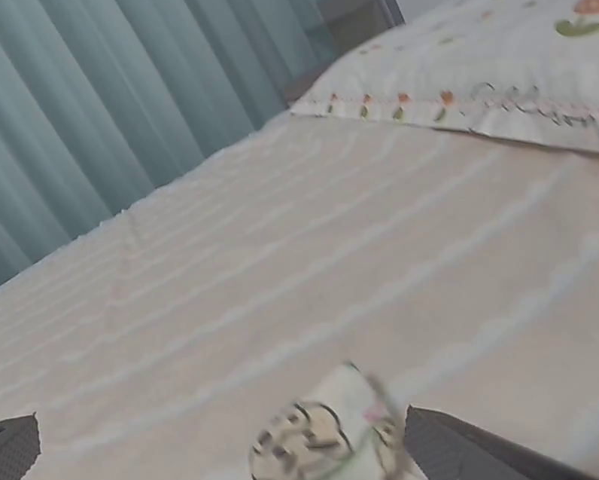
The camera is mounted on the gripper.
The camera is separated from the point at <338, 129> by 64.0 cm.
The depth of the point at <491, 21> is 45.5 cm.
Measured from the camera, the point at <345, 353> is 24.5 cm away.
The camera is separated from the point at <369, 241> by 34.1 cm.
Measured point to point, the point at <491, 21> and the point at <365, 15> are 74.9 cm apart.
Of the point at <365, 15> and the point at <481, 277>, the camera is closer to the point at <481, 277>.
